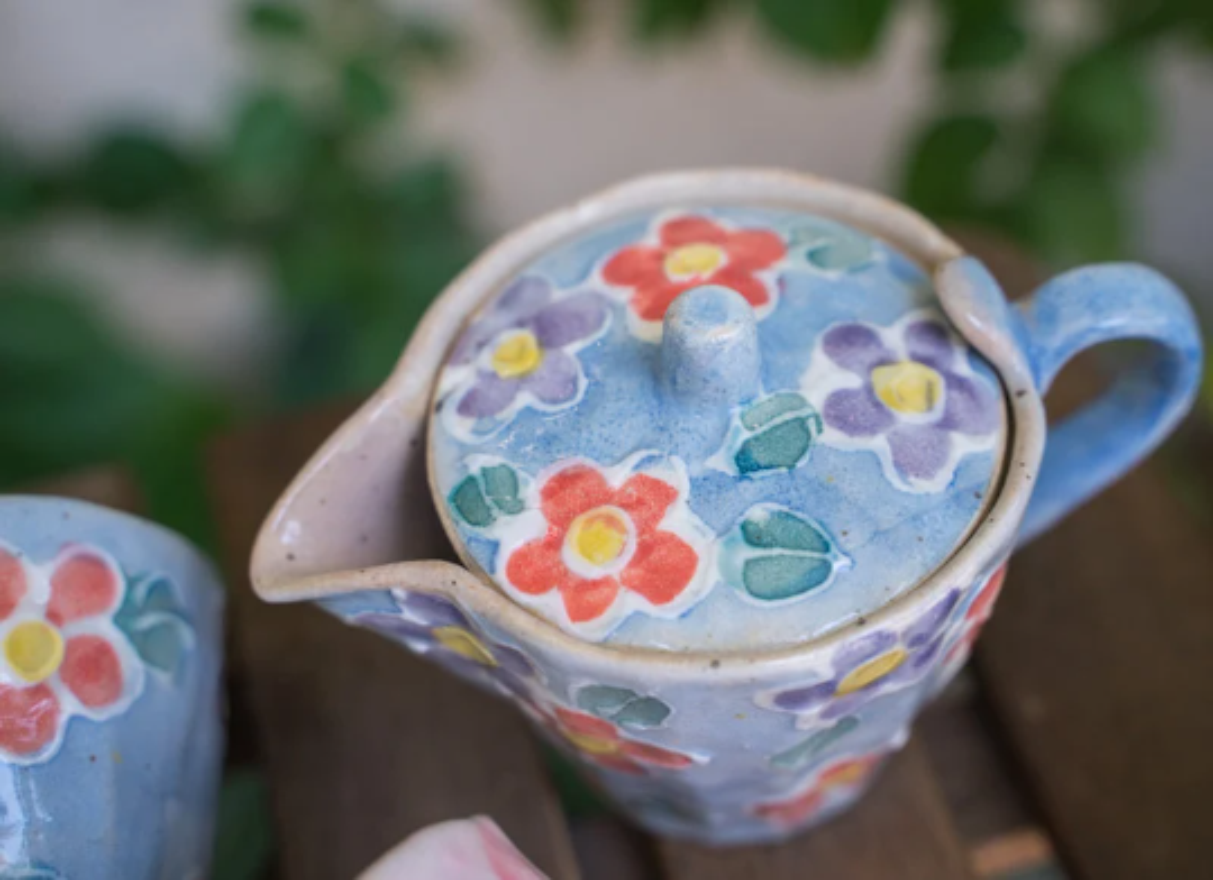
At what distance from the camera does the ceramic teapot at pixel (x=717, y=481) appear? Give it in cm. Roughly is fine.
30 centimetres

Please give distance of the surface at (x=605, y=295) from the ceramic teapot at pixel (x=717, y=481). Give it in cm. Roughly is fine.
5 centimetres

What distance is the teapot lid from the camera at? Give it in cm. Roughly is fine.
30 centimetres

